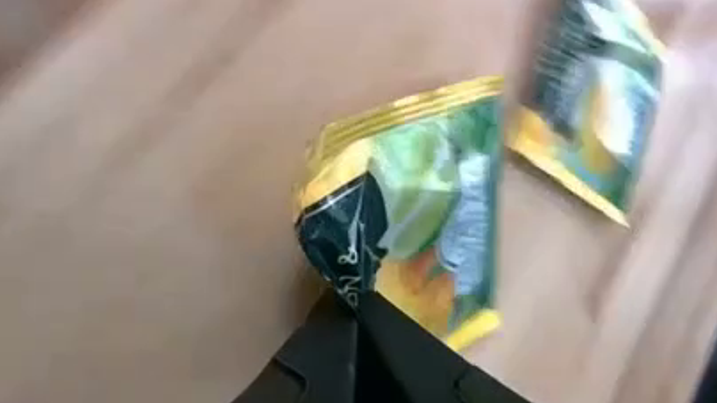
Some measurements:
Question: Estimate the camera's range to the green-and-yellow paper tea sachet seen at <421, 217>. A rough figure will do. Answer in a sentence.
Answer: Seen from the camera, the green-and-yellow paper tea sachet seen at <421, 217> lies at a depth of 12 centimetres.

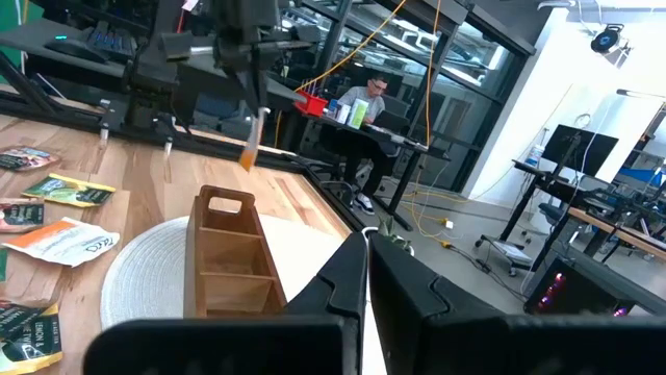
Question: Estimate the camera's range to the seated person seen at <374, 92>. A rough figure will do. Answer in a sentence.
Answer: Seen from the camera, the seated person seen at <374, 92> lies at a depth of 342 centimetres.

